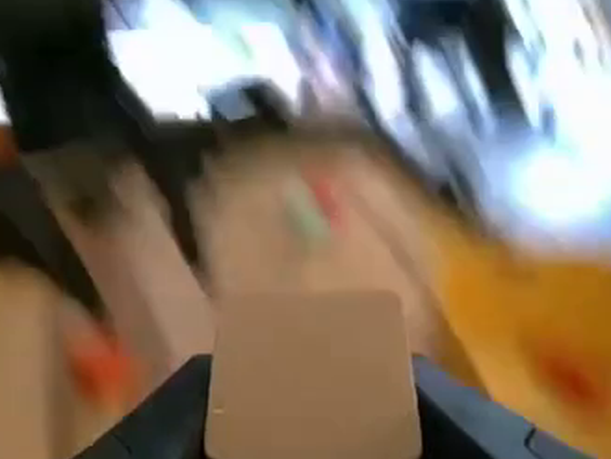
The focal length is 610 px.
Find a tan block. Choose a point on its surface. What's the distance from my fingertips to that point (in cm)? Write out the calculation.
Where the fingertips would meet: pixel (311, 379), depth ≈ 10.9 cm
Tan block: pixel (312, 411), depth ≈ 8.3 cm
Ahead = object depth − fingertip depth = 8.3 − 10.9 = -2.6 cm
Right of the fingertips ≈ -0.2 cm
Down from the fingertips ≈ 0.0 cm
Total distance = √(ahead² + right² + down²) = √((-2.6)² + (-0.2)² + 0.0²) = 2.6 cm
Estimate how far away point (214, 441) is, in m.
0.08
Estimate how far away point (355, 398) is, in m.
0.08
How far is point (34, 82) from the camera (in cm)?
25.0
